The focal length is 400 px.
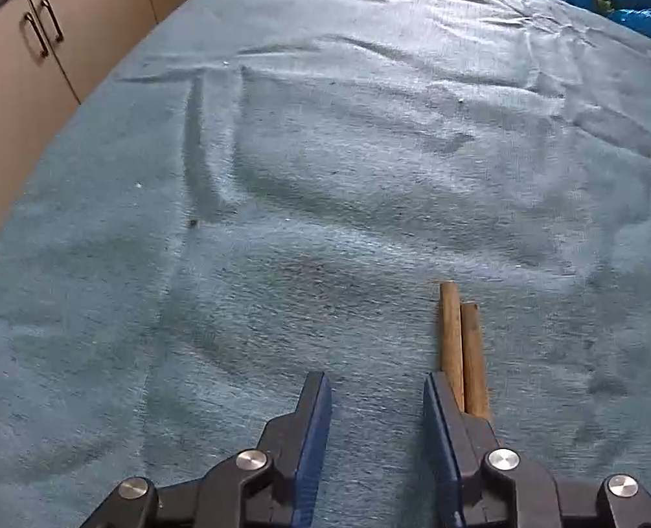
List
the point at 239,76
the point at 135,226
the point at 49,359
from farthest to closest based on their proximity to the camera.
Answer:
the point at 239,76 > the point at 135,226 > the point at 49,359

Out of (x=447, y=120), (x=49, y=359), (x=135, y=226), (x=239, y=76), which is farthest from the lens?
(x=239, y=76)

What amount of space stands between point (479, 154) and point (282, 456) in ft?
0.516

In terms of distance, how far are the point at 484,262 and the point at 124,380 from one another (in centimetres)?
14.7

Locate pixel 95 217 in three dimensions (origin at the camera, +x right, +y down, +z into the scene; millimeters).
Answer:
(-113, -23, 171)

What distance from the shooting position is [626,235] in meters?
0.149

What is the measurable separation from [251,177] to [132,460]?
0.416ft

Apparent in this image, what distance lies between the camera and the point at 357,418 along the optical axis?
0.123 meters

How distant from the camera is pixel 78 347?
0.459 ft

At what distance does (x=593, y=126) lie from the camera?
0.186 meters

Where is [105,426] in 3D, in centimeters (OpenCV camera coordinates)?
(-8.5, 5.9, 12.5)

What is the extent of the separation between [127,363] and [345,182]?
0.382 feet

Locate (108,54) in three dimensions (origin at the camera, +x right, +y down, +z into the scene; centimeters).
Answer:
(-60.8, -56.6, 85.9)

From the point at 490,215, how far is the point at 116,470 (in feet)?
0.592

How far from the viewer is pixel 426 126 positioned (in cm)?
18.6

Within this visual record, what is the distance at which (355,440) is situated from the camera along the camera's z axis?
0.120 metres

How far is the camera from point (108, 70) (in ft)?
2.894

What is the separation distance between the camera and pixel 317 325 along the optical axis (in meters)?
0.140

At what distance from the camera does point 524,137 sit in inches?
7.11

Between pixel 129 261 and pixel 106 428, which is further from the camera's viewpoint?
pixel 129 261

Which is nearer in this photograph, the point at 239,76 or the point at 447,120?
the point at 447,120

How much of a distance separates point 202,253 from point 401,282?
80mm

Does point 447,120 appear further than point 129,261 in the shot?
Yes
